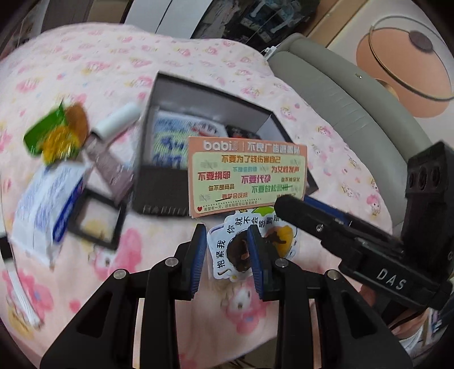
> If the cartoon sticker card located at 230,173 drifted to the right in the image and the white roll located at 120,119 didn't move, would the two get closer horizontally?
No.
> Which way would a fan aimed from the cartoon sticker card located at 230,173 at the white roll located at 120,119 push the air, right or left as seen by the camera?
Left.
